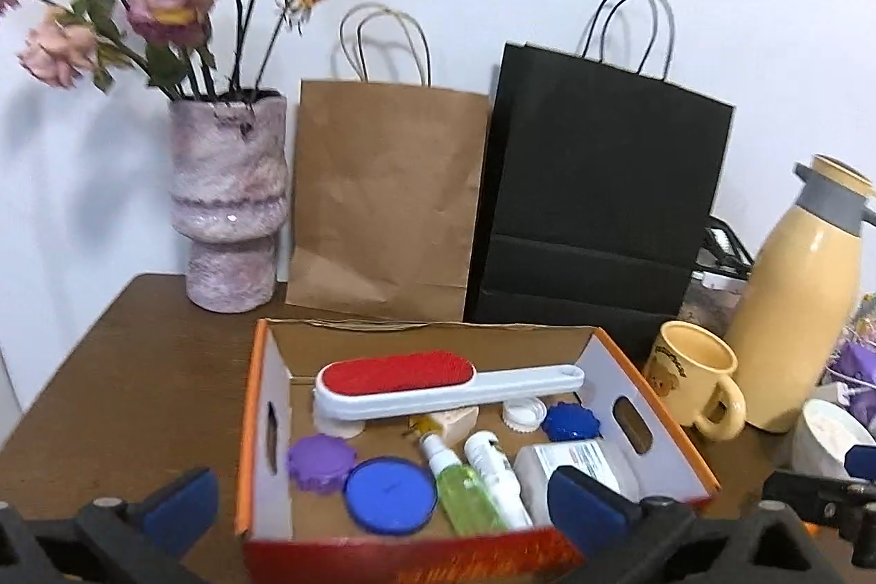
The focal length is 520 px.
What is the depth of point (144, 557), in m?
0.072
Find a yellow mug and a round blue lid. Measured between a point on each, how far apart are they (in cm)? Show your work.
Yellow mug: at (690, 367), depth: about 44.7 cm
Round blue lid: at (389, 492), depth: about 36.3 cm
Gap across the image: about 31.0 cm
Depth gap = 44.7 - 36.3 = 8.4 cm
Straight-line distance = sqrt(gap across the image^2 + depth gap^2) = sqrt(31.0^2 + 8.4^2) = 32.1 cm
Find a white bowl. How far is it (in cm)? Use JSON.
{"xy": [821, 445], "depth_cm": 36.1}
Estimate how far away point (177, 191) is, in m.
0.490
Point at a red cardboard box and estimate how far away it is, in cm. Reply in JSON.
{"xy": [304, 546], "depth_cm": 25.9}
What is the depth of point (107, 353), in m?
0.485
